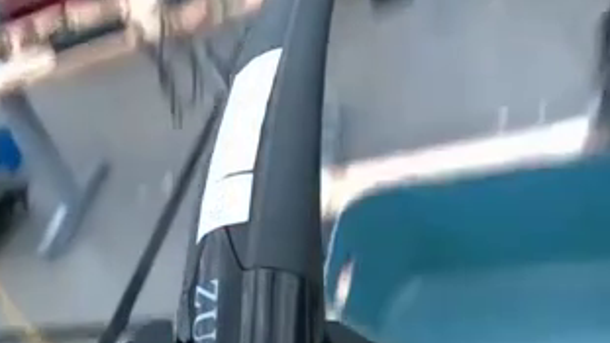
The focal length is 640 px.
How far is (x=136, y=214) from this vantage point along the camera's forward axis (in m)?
2.60

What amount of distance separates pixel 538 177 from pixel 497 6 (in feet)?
8.70

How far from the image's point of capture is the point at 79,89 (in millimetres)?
4055

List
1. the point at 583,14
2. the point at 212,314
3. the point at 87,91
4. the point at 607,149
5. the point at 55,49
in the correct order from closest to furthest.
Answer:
the point at 212,314, the point at 607,149, the point at 55,49, the point at 583,14, the point at 87,91

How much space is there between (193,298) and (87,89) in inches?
165.41

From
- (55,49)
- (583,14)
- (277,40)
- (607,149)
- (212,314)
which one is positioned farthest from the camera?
(583,14)

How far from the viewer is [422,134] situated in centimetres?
239.9

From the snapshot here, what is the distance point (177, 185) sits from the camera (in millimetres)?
2695

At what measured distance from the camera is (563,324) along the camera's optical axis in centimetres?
54.7

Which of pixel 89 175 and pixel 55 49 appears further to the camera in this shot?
pixel 89 175

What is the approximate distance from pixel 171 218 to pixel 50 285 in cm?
55.4

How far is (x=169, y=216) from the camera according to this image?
8.240 feet

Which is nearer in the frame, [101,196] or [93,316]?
[93,316]

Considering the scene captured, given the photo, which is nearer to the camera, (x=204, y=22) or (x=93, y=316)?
(x=204, y=22)

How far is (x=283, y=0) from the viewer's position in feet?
0.41

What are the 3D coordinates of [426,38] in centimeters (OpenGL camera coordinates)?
(51.0, 57.3, -300.3)

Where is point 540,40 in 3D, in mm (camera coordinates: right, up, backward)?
(872, 488, -2683)

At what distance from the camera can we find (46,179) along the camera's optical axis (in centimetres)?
303.3

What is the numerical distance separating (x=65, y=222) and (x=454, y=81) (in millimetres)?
1682

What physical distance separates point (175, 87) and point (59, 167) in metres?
0.87

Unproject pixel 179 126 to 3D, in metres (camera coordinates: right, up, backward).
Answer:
(-0.630, 0.225, -3.157)

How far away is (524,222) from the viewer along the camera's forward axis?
1.891 feet

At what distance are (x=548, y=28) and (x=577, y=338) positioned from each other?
242.6 cm
